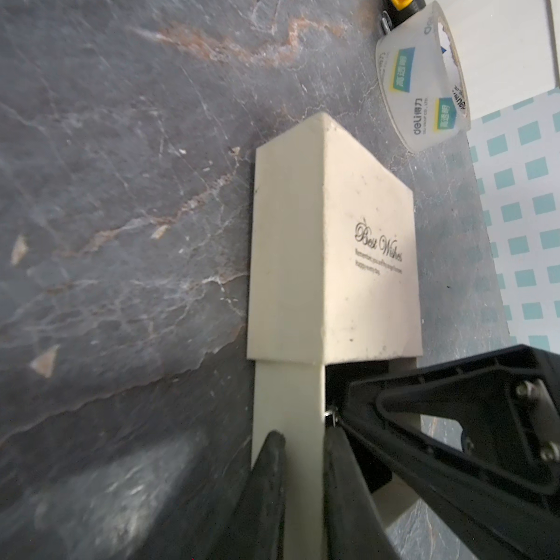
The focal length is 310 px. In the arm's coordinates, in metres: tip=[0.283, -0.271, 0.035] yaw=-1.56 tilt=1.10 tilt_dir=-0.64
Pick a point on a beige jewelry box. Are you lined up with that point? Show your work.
Beige jewelry box: pixel (364, 233)
Spot straight below the gripper: (302, 448)
Gap right in the image ≈ 0.021 m
Gap up in the image ≈ 0.071 m
Image right, in the arm's axes = (cos(yaw), sin(yaw)) = (cos(-1.56), sin(-1.56)) = (0.011, -1.000)
Image up, in the arm's axes = (-sin(yaw), cos(yaw)) = (1.000, 0.011)
Move = gap right × image right + gap up × image up = 0.021 × (0.011, -1.000) + 0.071 × (1.000, 0.011) = (0.071, -0.020) m
Goal = tip + move = (0.283, -0.271) + (0.071, -0.020) = (0.354, -0.291) m
Distance to move = √(0.071² + (-0.020)²) = 0.074 m
Lined up (within 0.02 m)? 0.074 ≥ 0.02, so no
